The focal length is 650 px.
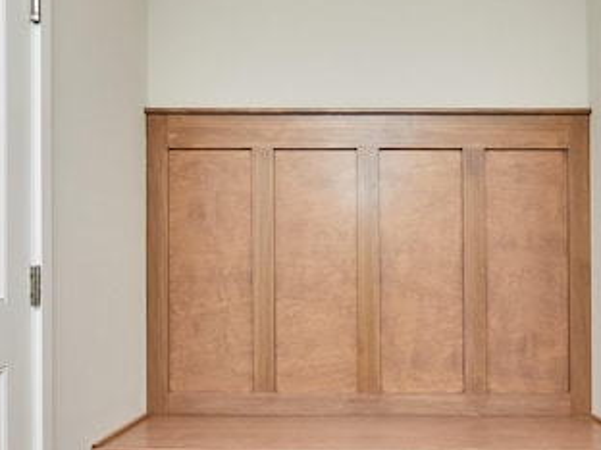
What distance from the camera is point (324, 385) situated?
2670mm

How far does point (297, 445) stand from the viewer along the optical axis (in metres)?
2.15

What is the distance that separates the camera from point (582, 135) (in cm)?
263

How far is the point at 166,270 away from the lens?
2.77m

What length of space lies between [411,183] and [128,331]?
1268mm

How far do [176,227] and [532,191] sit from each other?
1.49 m

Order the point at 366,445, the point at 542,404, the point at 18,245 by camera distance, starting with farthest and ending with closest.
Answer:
the point at 542,404
the point at 366,445
the point at 18,245

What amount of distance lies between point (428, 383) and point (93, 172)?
1.50 m

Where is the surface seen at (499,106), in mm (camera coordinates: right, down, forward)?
(827, -486, 2679)

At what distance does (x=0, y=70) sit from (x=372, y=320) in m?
1.58

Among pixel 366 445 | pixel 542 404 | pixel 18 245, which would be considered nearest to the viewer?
pixel 18 245

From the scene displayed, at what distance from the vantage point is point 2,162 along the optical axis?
1.74 m

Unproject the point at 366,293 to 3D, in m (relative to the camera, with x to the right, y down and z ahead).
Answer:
(0.28, 0.29, 2.68)

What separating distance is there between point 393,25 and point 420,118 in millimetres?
399

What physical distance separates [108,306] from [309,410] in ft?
2.93

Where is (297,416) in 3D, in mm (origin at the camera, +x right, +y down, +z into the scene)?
(-9, 789, 2642)

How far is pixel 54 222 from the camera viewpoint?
198 centimetres

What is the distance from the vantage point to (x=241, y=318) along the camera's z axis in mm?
2738

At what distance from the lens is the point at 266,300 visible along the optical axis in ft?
8.92

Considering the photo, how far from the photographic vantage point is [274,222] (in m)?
2.75

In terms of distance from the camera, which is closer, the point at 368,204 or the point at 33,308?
the point at 33,308

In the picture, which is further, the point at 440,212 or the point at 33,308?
the point at 440,212

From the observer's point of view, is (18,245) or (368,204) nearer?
(18,245)
